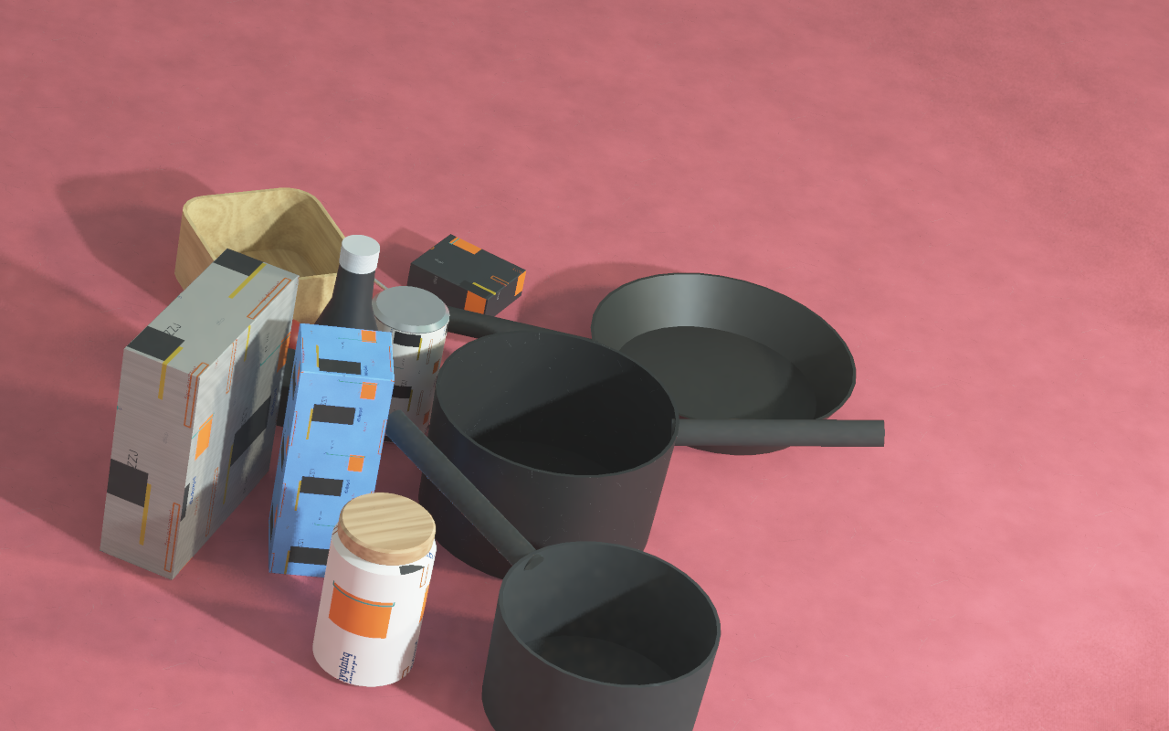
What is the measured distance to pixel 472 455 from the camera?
245.4 centimetres

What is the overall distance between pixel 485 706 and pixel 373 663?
0.093 metres

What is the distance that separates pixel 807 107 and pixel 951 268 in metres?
0.301

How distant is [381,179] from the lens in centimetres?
296.6

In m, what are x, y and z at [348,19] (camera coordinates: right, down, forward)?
(-0.243, -0.356, 3.210)

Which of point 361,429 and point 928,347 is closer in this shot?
point 361,429

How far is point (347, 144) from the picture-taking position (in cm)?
300.6

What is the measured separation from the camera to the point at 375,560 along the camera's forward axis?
2.291 meters

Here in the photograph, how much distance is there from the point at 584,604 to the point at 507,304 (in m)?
0.461

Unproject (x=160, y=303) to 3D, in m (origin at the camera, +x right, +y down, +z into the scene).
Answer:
(-0.372, -0.054, 2.730)

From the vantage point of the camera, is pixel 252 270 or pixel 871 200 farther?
pixel 871 200

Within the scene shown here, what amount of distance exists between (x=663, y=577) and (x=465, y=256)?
1.721 feet

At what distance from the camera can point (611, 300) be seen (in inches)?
109.82

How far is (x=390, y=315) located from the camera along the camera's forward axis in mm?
2561

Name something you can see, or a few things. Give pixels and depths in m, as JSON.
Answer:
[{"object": "pan", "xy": [716, 348], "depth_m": 2.825}, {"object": "pot", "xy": [581, 623], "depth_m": 2.447}]

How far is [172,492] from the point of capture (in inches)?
93.69

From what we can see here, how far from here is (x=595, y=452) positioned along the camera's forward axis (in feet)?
8.675

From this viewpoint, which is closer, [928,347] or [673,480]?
[673,480]
